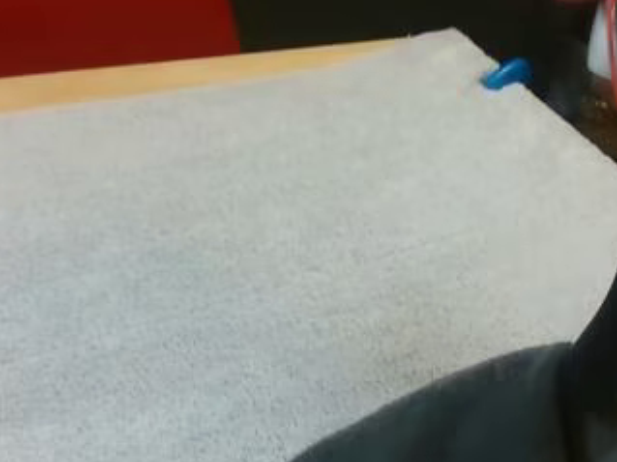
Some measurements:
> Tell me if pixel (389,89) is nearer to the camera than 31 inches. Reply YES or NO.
YES
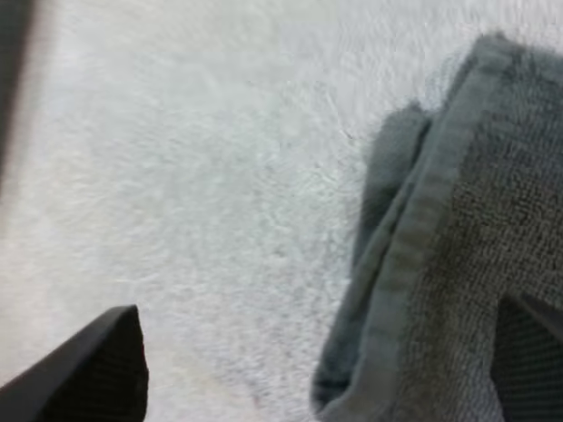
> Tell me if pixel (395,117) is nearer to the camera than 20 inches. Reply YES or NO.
YES
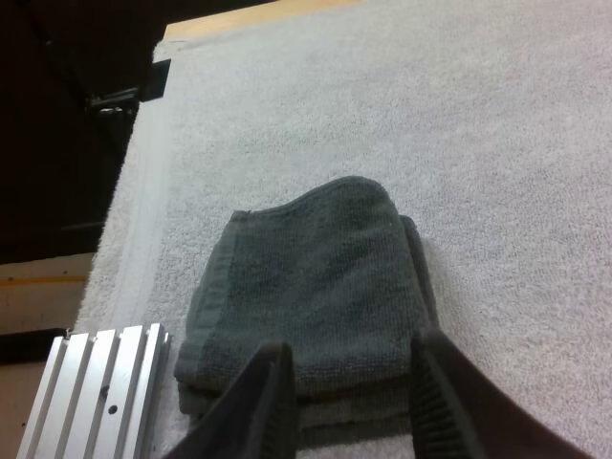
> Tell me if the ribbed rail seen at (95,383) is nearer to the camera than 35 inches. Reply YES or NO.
YES
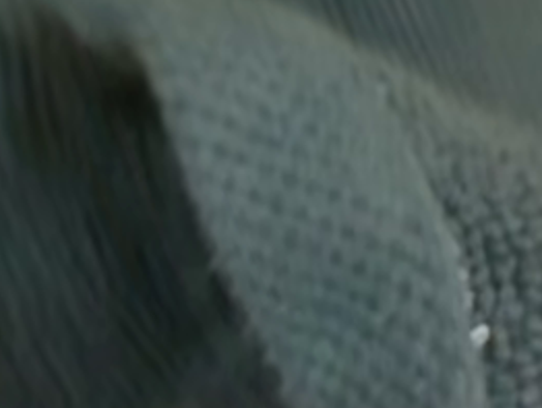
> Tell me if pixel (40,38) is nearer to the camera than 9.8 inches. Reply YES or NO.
YES
